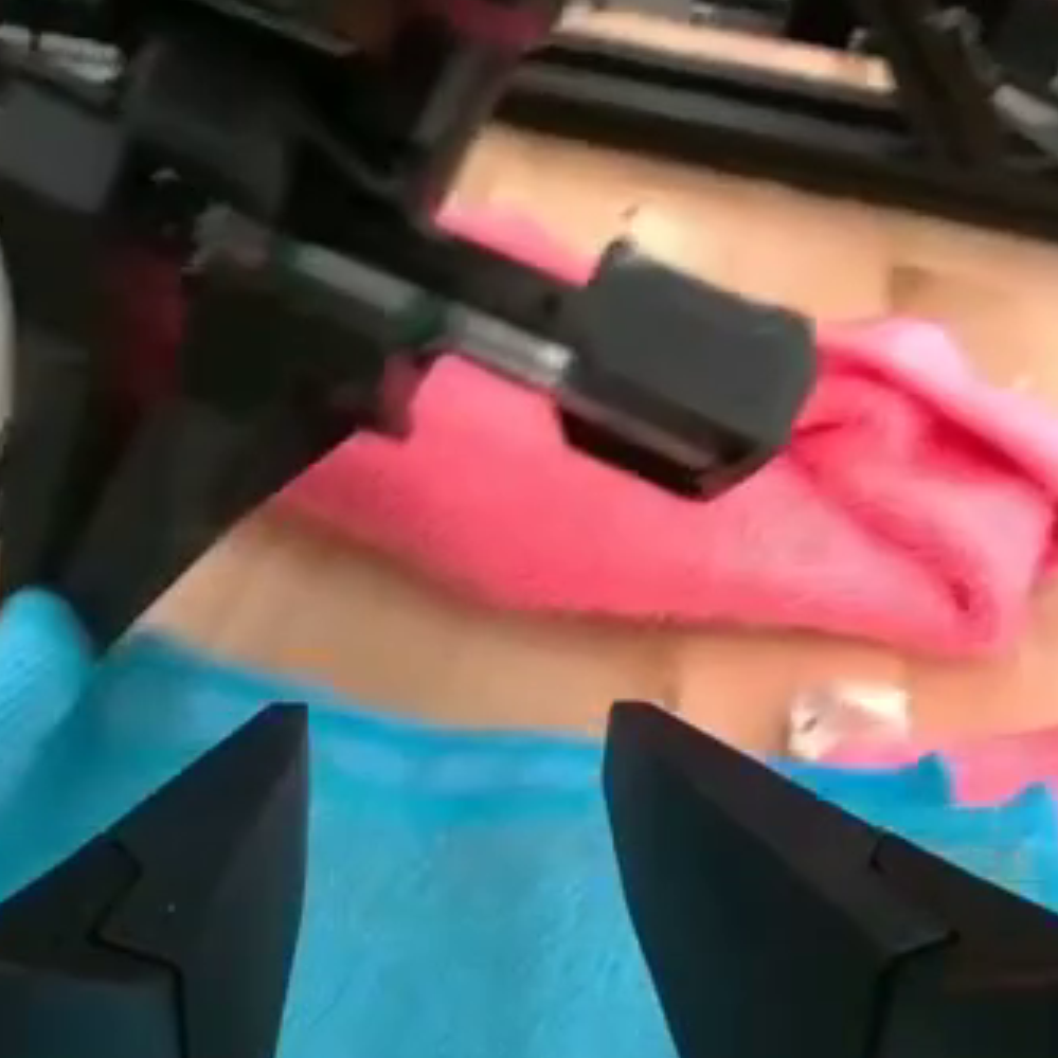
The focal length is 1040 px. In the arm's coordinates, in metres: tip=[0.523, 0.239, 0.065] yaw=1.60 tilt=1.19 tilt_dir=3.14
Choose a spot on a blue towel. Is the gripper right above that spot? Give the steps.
Blue towel: at (471, 1005)
Spot straight below the gripper: (412, 1033)
Gap right in the image ≈ 0.009 m
Gap up in the image ≈ 0.004 m
Image right, in the arm's axes = (cos(yaw), sin(yaw)) = (cos(1.60), sin(1.60)) = (-0.029, 1.000)
Image up, in the arm's axes = (-sin(yaw), cos(yaw)) = (-1.000, -0.029)
Move = gap right × image right + gap up × image up = 0.009 × (-0.029, 1.000) + 0.004 × (-1.000, -0.029) = (-0.004, 0.009) m
New position = tip + move = (0.523, 0.239) + (-0.004, 0.009) = (0.519, 0.248) m
Length of the move = √((-0.004)² + 0.009²) = 0.010 m
Lined up (within 0.02 m)? 0.010 < 0.02, so yes
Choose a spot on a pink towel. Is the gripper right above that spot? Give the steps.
Pink towel: at (888, 541)
Spot straight below the gripper: (412, 1033)
Gap right in the image ≈ 0.105 m
Gap up in the image ≈ 0.102 m
Image right, in the arm's axes = (cos(yaw), sin(yaw)) = (cos(1.60), sin(1.60)) = (-0.029, 1.000)
Image up, in the arm's axes = (-sin(yaw), cos(yaw)) = (-1.000, -0.029)
Move = gap right × image right + gap up × image up = 0.105 × (-0.029, 1.000) + 0.102 × (-1.000, -0.029) = (-0.105, 0.102) m
New position = tip + move = (0.523, 0.239) + (-0.105, 0.102) = (0.418, 0.341) m
Length of the move = √((-0.105)² + 0.102²) = 0.146 m
Lined up (within 0.02 m)? 0.146 ≥ 0.02, so no
